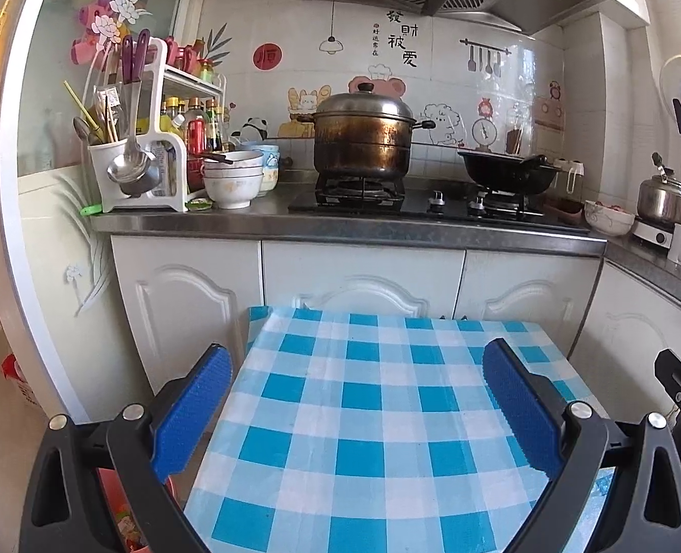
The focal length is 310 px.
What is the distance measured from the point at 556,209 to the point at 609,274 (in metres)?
0.436

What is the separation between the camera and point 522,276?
2.024ft

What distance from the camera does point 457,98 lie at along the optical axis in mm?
922

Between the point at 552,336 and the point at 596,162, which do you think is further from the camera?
the point at 596,162

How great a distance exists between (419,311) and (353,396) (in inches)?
11.43

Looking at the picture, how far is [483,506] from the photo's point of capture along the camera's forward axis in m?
0.251

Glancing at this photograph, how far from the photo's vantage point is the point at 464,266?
2.005 feet

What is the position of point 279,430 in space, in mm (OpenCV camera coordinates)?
(-78, 197, 358)

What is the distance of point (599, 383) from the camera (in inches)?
21.90

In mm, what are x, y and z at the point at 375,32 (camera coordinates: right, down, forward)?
(112, -843, 838)

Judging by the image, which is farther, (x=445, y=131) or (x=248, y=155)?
(x=445, y=131)

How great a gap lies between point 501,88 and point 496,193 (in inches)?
19.29

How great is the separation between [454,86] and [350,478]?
45.39 inches

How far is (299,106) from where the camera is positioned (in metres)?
0.955

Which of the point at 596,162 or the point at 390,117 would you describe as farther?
the point at 596,162

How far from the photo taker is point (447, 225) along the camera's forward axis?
55.1 cm

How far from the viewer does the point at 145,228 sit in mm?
572

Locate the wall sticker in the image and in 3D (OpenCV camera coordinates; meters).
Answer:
(402,44), at (0.208, -0.805, 0.852)

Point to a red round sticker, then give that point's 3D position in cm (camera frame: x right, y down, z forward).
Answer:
(266, 57), at (-27.5, -76.4, 88.1)
